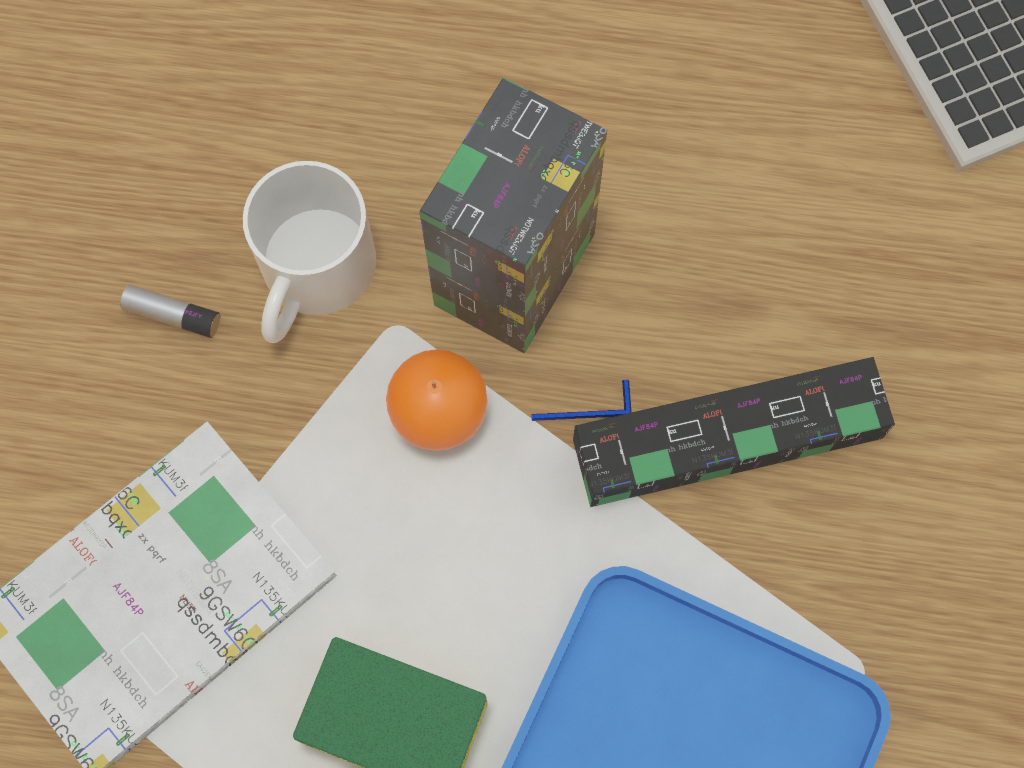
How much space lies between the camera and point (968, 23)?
1.102 m

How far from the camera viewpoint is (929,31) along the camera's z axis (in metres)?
1.104

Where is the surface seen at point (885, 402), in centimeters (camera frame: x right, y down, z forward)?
(24.0, 1.2, 99.9)

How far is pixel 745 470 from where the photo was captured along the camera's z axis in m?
1.024

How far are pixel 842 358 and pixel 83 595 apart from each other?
1.712 feet

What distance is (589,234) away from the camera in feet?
3.455

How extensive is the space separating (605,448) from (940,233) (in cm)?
29.0

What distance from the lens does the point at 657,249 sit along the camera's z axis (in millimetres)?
1072

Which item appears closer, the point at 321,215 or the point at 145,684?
the point at 145,684

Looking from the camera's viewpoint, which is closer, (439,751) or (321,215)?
(439,751)

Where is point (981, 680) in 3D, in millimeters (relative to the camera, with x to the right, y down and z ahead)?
(298, 188, 987)

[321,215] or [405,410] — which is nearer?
[405,410]

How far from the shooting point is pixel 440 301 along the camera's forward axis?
1043 mm

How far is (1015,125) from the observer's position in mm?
1081

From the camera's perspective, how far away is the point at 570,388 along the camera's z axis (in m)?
1.044

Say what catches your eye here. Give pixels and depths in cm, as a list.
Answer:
- box (513, 213): 90.2 cm
- battery (170, 311): 104.2 cm

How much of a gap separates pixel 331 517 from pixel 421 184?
0.243 meters

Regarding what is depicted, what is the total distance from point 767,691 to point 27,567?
478 mm
